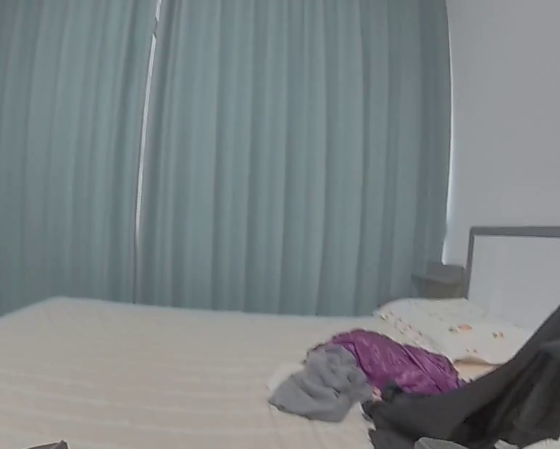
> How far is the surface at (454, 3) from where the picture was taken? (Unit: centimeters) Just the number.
196
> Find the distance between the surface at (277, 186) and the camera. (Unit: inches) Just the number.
77
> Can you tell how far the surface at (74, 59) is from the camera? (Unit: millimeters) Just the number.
1901
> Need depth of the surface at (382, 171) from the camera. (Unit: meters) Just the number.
2.02
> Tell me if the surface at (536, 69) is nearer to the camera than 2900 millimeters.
Yes.
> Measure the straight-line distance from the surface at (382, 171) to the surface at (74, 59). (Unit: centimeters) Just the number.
185
